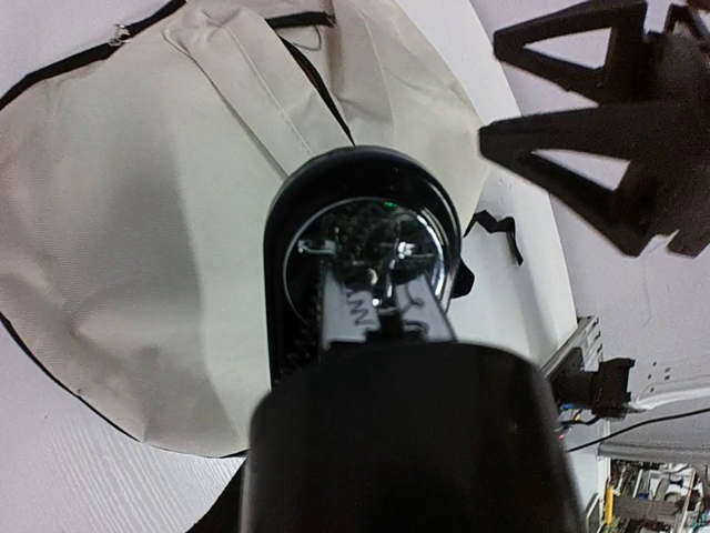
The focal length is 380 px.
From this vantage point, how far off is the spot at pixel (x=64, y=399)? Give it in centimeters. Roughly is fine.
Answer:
20 cm
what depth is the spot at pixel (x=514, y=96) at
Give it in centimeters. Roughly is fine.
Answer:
62 cm
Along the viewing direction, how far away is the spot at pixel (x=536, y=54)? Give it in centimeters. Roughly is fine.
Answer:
14 cm
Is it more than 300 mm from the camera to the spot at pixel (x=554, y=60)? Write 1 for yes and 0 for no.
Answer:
0
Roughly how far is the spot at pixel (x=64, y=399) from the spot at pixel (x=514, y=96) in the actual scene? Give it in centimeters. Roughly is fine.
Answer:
78 cm
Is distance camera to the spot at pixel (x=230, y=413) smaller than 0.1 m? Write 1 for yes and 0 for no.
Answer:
0
